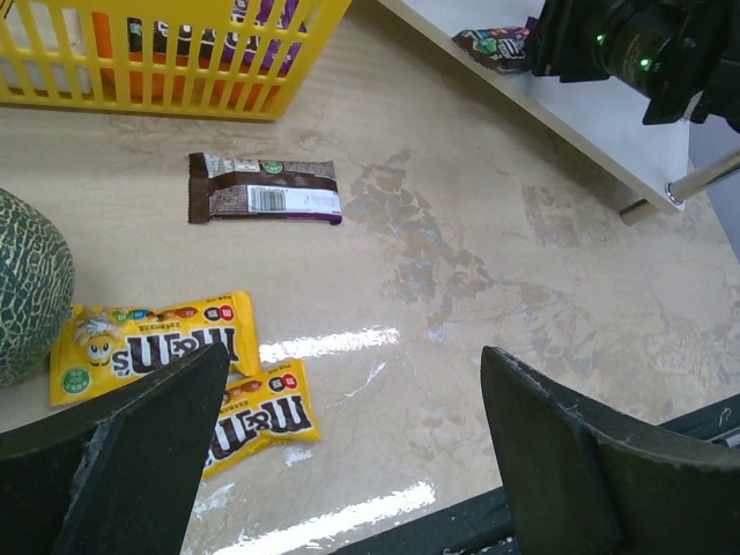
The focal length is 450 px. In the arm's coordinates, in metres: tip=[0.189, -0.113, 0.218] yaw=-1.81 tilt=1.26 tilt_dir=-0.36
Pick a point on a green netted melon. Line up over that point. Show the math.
Green netted melon: pixel (37, 271)
Going straight down, the gripper lands at: (263, 413)
Error right in the image: about -0.126 m
Error up in the image: about 0.054 m
Image right, in the arm's axes = (cos(yaw), sin(yaw)) = (cos(-1.81), sin(-1.81)) = (-0.237, -0.972)
Image up, in the arm's axes = (-sin(yaw), cos(yaw)) = (0.972, -0.237)
Move = error right * image right + error up * image up = -0.126 * (-0.237, -0.972) + 0.054 * (0.972, -0.237) = (0.082, 0.110) m
Goal = tip + move = (0.189, -0.113) + (0.082, 0.110) = (0.271, -0.003) m
Distance to move = sqrt(0.082^2 + 0.110^2) = 0.137 m
Lined up before the move (within 0.02 m)? 0.137 >= 0.02, so no
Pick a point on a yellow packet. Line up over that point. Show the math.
Yellow packet: pixel (106, 347)
Going straight down, the gripper lands at: (263, 413)
Error right in the image: about -0.102 m
Error up in the image: about 0.036 m
Image right, in the arm's axes = (cos(yaw), sin(yaw)) = (cos(-1.81), sin(-1.81)) = (-0.237, -0.972)
Image up, in the arm's axes = (-sin(yaw), cos(yaw)) = (0.972, -0.237)
Move = error right * image right + error up * image up = -0.102 * (-0.237, -0.972) + 0.036 * (0.972, -0.237) = (0.059, 0.091) m
Goal = tip + move = (0.189, -0.113) + (0.059, 0.091) = (0.248, -0.022) m
Distance to move = sqrt(0.059^2 + 0.091^2) = 0.108 m
Lined up before the move (within 0.02 m)? 0.108 >= 0.02, so no
